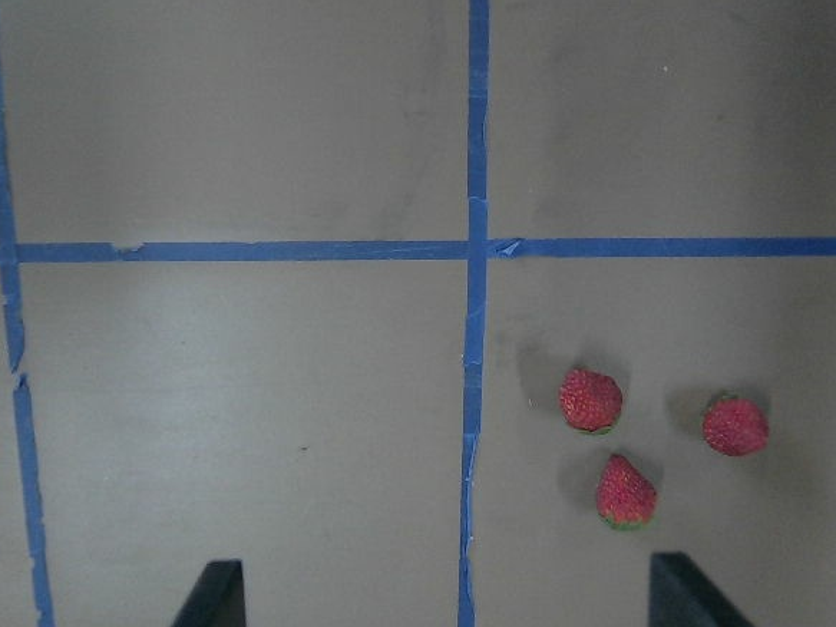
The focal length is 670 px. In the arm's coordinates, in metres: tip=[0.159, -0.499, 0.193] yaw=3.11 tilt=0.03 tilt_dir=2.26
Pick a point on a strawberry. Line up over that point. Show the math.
Strawberry: at (627, 495)
Where the gripper would land: (409, 390)
Error right in the image ≈ 0.113 m
Error up in the image ≈ -0.055 m
Image right, in the arm's axes = (cos(yaw), sin(yaw)) = (cos(3.11), sin(3.11)) = (-1.000, 0.032)
Image up, in the arm's axes = (-sin(yaw), cos(yaw)) = (-0.032, -1.000)
Move = error right · image right + error up · image up = 0.113 · (-1.000, 0.032) + (-0.055) · (-0.032, -1.000) = (-0.111, 0.059) m
Target = tip + move = (0.159, -0.499) + (-0.111, 0.059) = (0.048, -0.440) m
Distance to move = √((-0.111)² + 0.059²) = 0.126 m
Lined up before the move (within 0.02 m)? 0.126 ≥ 0.02, so no
